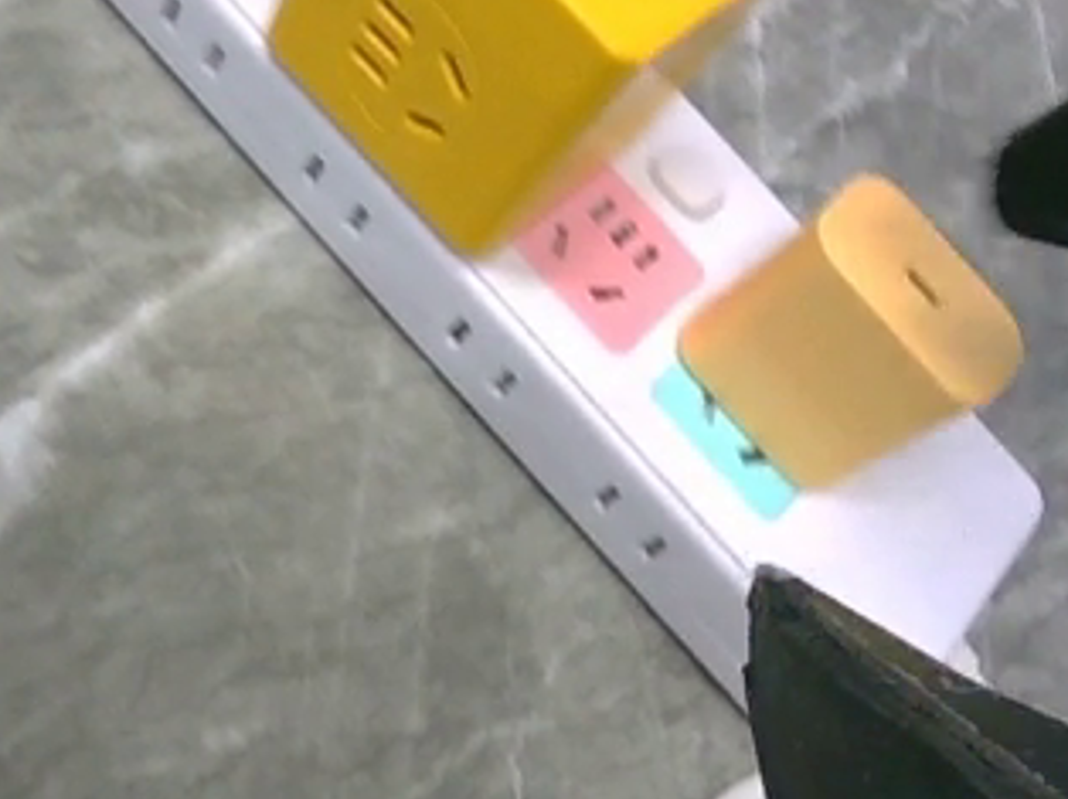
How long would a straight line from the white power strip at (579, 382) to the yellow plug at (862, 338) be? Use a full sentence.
The white power strip at (579, 382) and the yellow plug at (862, 338) are 5 cm apart.
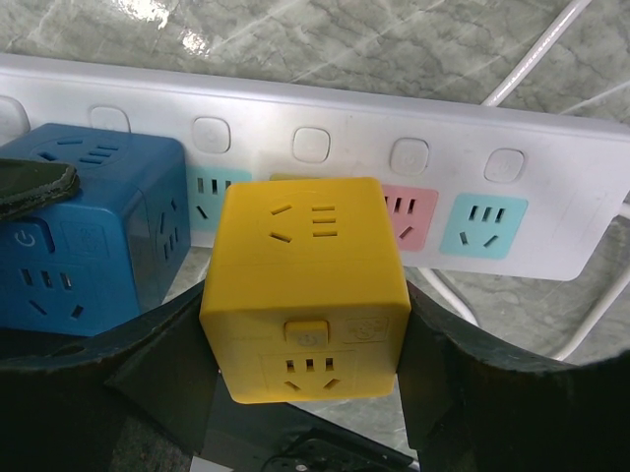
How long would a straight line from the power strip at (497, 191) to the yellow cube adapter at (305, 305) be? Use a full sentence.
The power strip at (497, 191) and the yellow cube adapter at (305, 305) are 11 cm apart.
